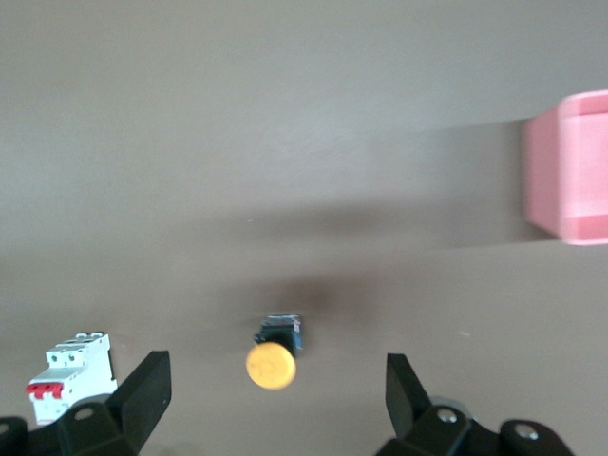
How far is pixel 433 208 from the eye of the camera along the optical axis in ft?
1.12

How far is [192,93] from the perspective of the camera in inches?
13.55

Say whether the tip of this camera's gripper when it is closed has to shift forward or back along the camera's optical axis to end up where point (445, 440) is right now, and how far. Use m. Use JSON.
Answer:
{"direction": "back", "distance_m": 0.069}

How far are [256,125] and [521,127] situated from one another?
23.9 cm

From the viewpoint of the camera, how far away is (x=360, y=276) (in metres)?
0.36

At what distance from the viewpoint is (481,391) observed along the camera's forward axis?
0.36 meters

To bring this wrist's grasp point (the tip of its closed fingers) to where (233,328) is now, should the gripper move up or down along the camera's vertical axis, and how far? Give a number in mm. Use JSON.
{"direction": "down", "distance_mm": 41}

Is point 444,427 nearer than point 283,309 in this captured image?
Yes

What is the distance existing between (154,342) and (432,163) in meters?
0.33

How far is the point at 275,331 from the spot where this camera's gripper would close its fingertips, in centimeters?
17.0

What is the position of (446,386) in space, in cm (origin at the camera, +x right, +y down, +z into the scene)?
(14.1, 15.7, 36.7)

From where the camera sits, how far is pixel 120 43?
342 millimetres

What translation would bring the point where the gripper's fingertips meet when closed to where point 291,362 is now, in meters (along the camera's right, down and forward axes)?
(-0.001, 0.045, 0.126)

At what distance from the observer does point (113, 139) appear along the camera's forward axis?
35.6cm

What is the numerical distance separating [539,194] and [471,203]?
0.06m

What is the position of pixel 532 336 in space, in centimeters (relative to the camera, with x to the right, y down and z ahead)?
(21.9, 10.4, 35.3)

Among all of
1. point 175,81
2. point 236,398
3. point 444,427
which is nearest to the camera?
point 444,427

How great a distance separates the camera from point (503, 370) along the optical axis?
0.36 meters

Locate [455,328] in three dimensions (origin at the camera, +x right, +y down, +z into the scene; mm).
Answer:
(146, 96, 358)

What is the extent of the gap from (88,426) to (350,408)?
0.33 meters

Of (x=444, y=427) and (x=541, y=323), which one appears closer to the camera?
(x=444, y=427)

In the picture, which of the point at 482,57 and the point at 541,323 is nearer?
the point at 482,57

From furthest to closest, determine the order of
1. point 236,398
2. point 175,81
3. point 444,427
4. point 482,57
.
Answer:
point 236,398 → point 175,81 → point 482,57 → point 444,427

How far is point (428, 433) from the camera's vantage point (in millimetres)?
97

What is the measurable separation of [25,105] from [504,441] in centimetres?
45.5

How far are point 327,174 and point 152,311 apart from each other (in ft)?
0.74

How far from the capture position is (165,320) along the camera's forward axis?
0.38 metres
